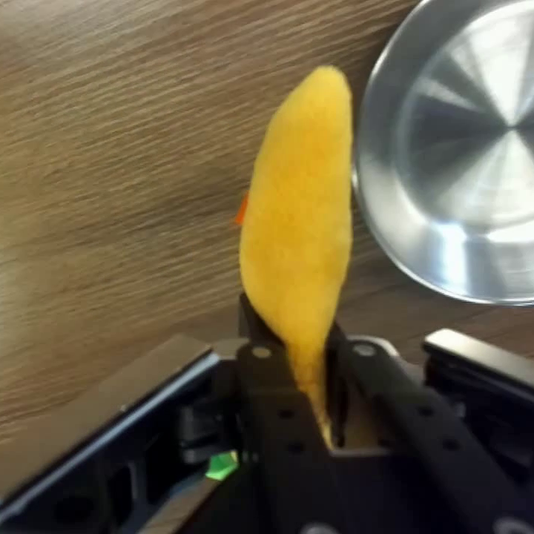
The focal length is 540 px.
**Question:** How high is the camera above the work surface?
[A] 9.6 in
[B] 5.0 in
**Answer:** A

